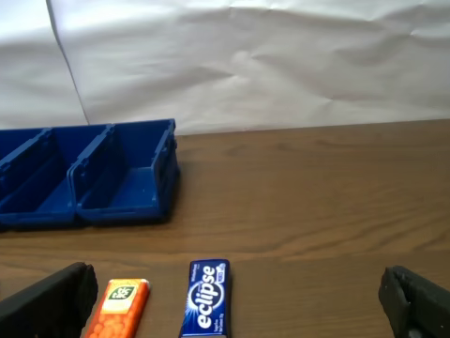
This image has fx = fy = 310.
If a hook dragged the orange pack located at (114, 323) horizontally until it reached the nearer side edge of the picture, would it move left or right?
Left
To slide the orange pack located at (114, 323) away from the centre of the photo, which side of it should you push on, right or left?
Right
